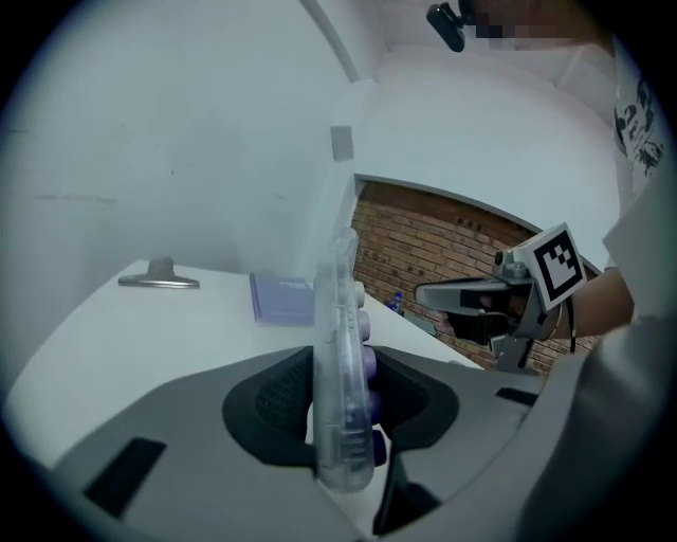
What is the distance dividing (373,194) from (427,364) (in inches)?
53.03

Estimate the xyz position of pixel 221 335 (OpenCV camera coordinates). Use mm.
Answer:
(-198, 109, 222)

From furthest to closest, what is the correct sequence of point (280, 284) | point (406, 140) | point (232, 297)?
point (406, 140) → point (280, 284) → point (232, 297)

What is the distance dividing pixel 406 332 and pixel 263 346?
0.41 metres

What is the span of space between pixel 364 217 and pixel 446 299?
1.19 meters

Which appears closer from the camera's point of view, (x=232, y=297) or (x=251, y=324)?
(x=251, y=324)

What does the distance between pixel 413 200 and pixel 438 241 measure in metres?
0.37

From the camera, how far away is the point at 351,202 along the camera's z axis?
122.4 centimetres

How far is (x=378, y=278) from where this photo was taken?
4.106 ft

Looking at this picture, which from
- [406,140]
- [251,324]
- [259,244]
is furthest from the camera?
[406,140]

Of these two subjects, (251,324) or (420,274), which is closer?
(251,324)

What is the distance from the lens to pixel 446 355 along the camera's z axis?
386mm

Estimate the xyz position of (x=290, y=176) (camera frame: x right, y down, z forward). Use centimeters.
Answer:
(-27.6, -52.8, 80.0)

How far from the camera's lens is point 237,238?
2.179 ft

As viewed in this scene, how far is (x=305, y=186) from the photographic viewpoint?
3.062 ft

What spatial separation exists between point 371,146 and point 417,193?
49.5 centimetres

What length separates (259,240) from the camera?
0.78m

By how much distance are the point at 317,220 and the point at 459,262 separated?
1.10 metres

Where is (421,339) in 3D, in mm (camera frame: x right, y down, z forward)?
(258, 218, 449)

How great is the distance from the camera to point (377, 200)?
120.9 centimetres

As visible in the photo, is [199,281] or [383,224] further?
[383,224]

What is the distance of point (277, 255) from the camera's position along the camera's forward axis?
0.94 metres

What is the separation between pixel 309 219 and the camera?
1091 millimetres
